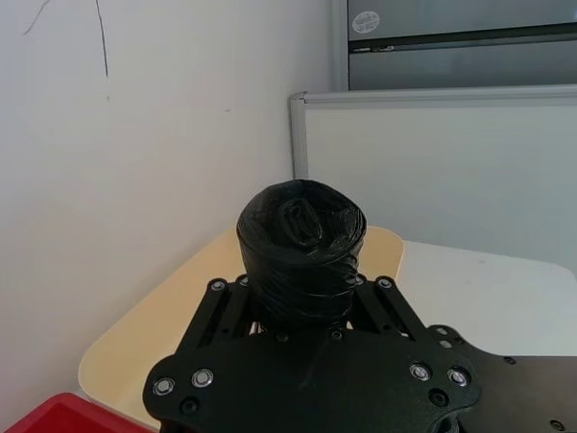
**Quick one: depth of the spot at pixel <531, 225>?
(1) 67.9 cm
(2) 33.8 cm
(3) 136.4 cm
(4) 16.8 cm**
1

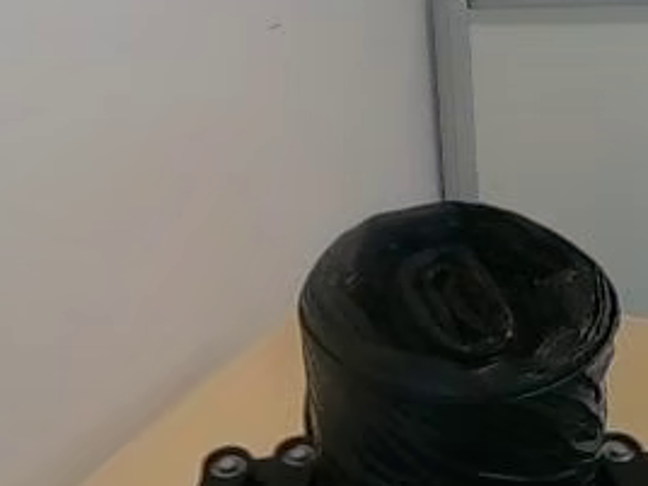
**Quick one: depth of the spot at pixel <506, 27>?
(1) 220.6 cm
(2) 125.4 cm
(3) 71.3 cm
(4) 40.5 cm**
3

